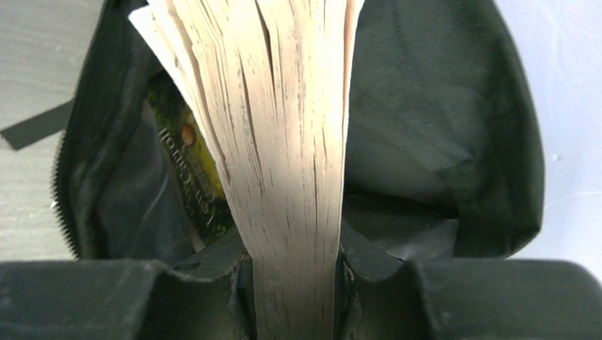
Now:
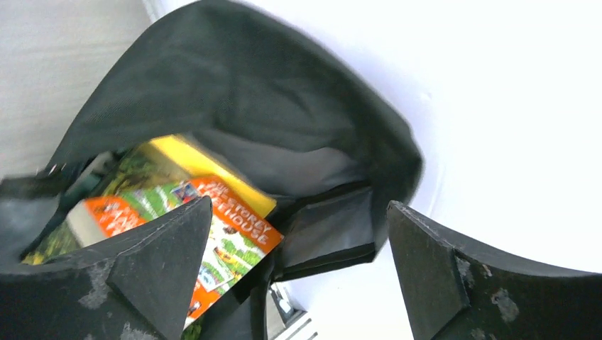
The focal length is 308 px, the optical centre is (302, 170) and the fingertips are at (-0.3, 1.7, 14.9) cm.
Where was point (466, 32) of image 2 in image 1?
out of view
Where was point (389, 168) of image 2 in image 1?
[490, 217]
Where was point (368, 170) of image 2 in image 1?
[462, 206]
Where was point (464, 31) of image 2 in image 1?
out of view
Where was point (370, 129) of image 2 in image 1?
[499, 170]
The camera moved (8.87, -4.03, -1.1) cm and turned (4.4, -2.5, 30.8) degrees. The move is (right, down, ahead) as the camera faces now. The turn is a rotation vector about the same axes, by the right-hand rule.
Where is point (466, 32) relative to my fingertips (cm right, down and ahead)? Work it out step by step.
In image 1: out of view, so can't triangulate
Depth ≈ 22.8 cm
Right of the camera ≈ 12.3 cm
Down from the camera ≈ -10.4 cm
Offset = (right, down, depth) − fingertips = (12.3, -10.4, 22.8) − (-0.3, 1.7, 14.9) = (12.6, -12.1, 7.9) cm
Between the fingers? no
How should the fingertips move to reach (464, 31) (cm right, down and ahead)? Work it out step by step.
In image 1: out of view, so can't triangulate
Depth ≈ 22.8 cm
Right of the camera ≈ 12.1 cm
Down from the camera ≈ -10.5 cm
Offset = (right, down, depth) − fingertips = (12.1, -10.5, 22.8) − (-0.3, 1.7, 14.9) = (12.4, -12.2, 7.9) cm
Between the fingers? no
